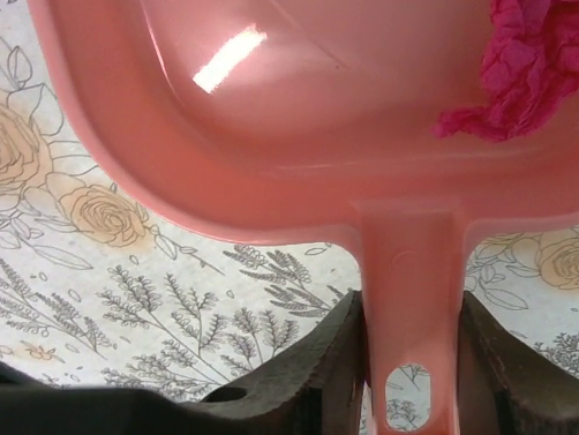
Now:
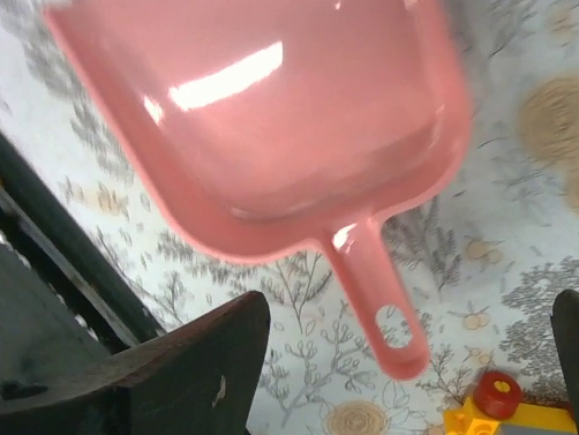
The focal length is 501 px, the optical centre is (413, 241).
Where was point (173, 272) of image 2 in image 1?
hidden
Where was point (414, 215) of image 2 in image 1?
hidden
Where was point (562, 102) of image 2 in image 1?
hidden
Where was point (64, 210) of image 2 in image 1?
[8, 363]
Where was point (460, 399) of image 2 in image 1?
out of view
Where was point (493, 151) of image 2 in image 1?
hidden
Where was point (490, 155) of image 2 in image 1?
hidden
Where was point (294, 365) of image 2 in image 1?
out of view
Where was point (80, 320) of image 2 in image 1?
out of view
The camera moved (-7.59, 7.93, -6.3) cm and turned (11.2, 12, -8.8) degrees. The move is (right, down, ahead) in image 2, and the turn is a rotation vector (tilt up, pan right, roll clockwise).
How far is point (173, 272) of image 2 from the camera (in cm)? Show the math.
Same point in image 1: hidden, so can't triangulate
Depth ≈ 25.8 cm
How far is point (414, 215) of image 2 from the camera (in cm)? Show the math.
Same point in image 1: hidden, so can't triangulate
Depth ≈ 25.4 cm
